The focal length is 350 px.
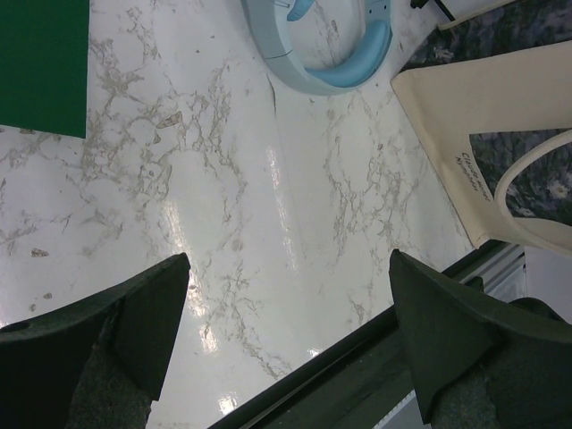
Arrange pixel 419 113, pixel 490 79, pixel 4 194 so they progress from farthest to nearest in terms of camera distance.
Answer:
1. pixel 419 113
2. pixel 490 79
3. pixel 4 194

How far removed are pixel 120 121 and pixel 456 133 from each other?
1.364 feet

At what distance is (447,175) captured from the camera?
551 mm

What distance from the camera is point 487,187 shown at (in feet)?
1.663

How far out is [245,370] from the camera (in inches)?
14.58

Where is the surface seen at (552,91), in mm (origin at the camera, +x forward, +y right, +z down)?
(369, 279, -132)

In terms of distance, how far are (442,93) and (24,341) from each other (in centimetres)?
49.8

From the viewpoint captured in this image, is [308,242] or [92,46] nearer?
[92,46]

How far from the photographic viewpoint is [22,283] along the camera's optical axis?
0.255 m

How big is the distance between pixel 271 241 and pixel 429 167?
30.8cm

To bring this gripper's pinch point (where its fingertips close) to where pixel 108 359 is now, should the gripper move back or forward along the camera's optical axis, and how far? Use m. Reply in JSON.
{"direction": "back", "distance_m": 0.062}

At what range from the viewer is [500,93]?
1.331ft

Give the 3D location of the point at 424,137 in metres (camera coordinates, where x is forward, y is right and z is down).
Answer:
(0.518, 0.199, -0.117)

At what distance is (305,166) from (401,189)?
18.0 centimetres

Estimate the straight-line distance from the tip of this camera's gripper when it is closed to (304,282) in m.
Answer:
0.269

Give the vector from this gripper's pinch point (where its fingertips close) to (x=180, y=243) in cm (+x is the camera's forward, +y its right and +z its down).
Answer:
(17.3, -10.0, 0.7)

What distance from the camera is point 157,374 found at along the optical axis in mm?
117

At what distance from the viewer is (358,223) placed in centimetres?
45.9

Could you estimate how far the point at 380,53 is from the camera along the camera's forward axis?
40.6 centimetres

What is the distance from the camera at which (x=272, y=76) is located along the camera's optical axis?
1.215 feet

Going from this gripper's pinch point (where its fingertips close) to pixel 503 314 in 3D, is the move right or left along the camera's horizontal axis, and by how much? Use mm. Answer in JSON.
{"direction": "right", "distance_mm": 50}

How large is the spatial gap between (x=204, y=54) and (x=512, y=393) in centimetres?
34.2

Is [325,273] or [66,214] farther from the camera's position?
[325,273]

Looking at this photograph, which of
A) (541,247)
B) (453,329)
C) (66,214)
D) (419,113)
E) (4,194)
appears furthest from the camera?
(541,247)

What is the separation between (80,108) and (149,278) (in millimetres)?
215

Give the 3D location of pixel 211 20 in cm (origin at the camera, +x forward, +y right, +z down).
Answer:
(32.8, -7.5, -18.5)

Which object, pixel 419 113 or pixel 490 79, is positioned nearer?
pixel 490 79
